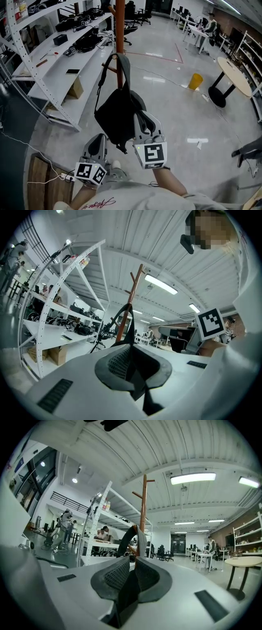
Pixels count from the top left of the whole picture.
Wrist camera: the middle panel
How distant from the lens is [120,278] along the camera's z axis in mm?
2331

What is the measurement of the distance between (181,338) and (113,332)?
545.2cm

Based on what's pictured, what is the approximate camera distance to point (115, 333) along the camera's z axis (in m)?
5.190

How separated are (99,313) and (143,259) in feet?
16.662

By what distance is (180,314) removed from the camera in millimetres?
3780

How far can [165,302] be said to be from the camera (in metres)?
3.018

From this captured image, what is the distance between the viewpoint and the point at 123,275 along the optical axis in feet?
7.056

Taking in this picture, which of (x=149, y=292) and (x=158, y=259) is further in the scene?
(x=149, y=292)

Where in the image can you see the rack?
(131, 300)

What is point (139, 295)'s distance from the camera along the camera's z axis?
10.432 ft

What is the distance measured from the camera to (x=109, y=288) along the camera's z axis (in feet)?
9.872

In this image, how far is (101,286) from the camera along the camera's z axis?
1.371 meters

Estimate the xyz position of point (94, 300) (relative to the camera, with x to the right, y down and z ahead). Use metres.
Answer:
(-0.808, -0.316, 1.238)

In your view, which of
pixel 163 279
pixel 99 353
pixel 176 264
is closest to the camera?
pixel 99 353

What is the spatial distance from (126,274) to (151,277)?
1061 millimetres

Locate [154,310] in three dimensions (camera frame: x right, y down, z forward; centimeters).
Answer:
(168.0, -34.3, 423.0)

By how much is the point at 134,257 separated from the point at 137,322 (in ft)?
14.608

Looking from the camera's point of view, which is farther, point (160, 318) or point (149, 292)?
point (160, 318)
